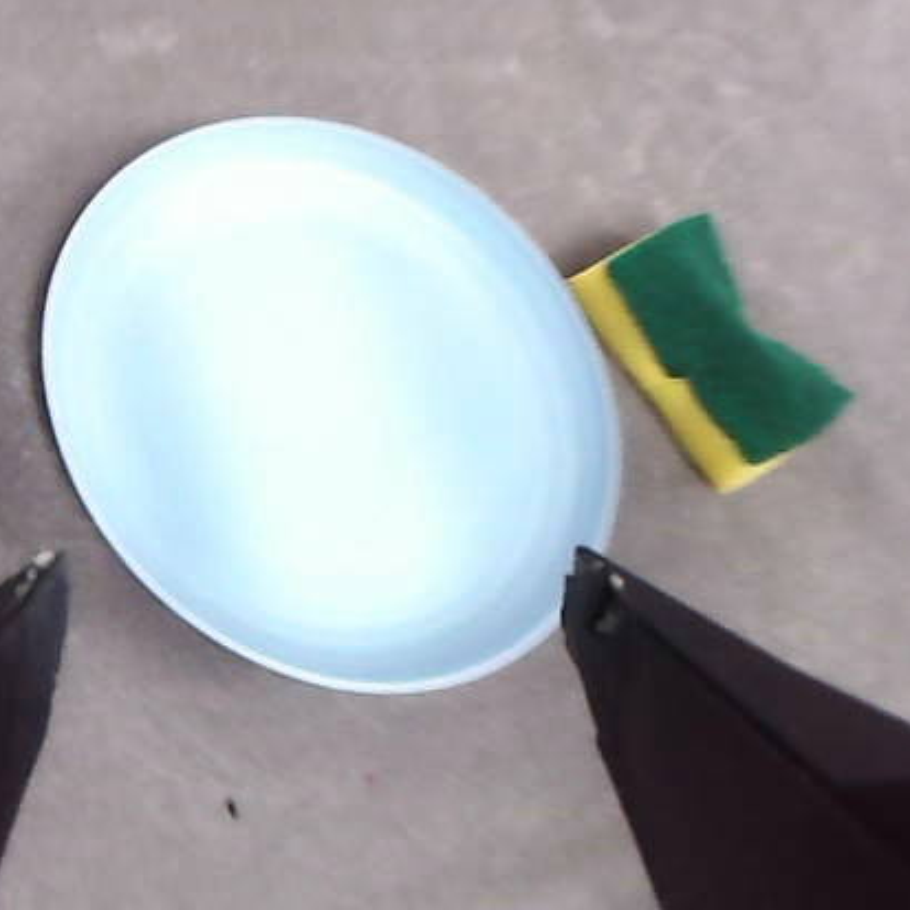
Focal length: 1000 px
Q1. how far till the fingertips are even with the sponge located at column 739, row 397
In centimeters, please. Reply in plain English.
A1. The gripper's remaining advance to be level with the sponge located at column 739, row 397 is 25.7 centimeters.

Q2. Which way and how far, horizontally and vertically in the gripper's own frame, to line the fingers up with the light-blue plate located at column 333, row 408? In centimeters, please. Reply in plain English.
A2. The in-plane displacement from the gripper axis to the light-blue plate located at column 333, row 408 amounts to 0.5 centimeters right and 5.7 centimeters down.

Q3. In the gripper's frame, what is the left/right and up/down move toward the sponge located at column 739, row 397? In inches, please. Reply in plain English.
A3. The sideways and vertical offset from the gripper's axis to the sponge located at column 739, row 397 is 6.6 inches right and 2.9 inches down.

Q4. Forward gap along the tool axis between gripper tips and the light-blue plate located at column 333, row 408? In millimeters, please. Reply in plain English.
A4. Depth-wise, along the approach, the light-blue plate located at column 333, row 408 lies in front of the fingers by 205 millimeters.

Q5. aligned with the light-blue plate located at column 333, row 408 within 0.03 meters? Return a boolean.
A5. false

